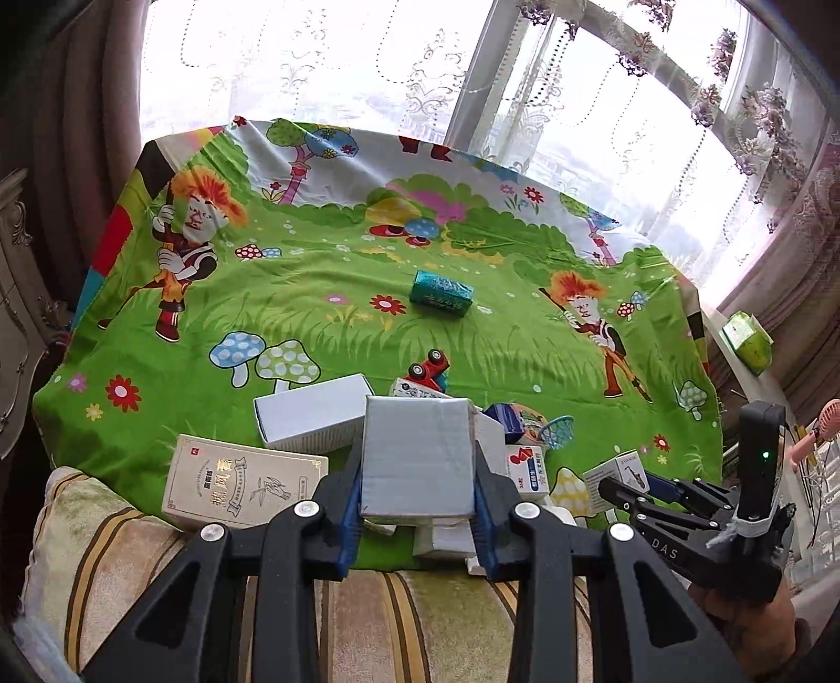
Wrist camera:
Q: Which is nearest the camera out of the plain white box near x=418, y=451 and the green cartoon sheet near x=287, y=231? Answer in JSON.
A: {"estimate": "plain white box"}
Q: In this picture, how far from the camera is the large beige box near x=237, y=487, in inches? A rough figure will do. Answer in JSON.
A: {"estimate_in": 6}
